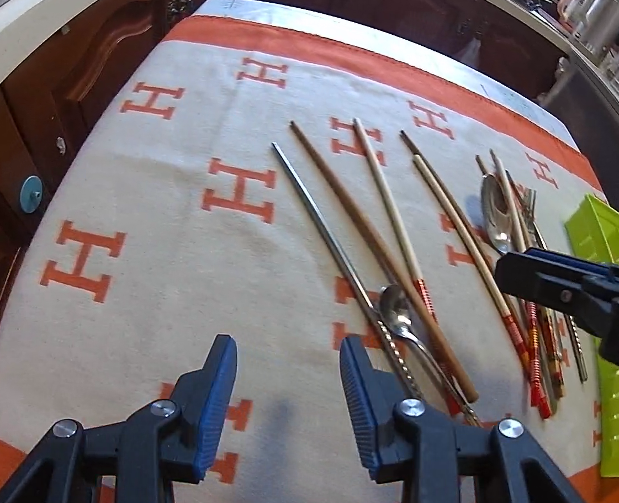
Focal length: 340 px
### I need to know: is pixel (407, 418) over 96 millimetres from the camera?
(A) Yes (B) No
(B)

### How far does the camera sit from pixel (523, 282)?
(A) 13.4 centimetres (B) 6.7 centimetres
(A)

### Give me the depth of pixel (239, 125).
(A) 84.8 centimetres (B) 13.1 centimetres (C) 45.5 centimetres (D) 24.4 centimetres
(D)

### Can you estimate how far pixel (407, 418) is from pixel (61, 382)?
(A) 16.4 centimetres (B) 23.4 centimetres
(A)

